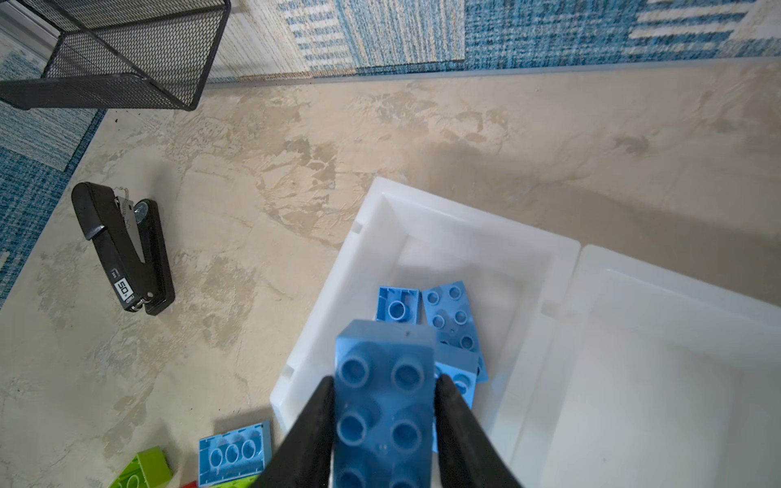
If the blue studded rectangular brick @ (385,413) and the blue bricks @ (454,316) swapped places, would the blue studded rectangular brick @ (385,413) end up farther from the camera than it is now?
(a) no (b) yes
(b)

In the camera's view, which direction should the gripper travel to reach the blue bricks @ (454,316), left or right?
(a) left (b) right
(b)

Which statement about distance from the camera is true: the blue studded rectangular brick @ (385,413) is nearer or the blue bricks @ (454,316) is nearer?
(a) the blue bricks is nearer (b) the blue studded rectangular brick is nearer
(b)

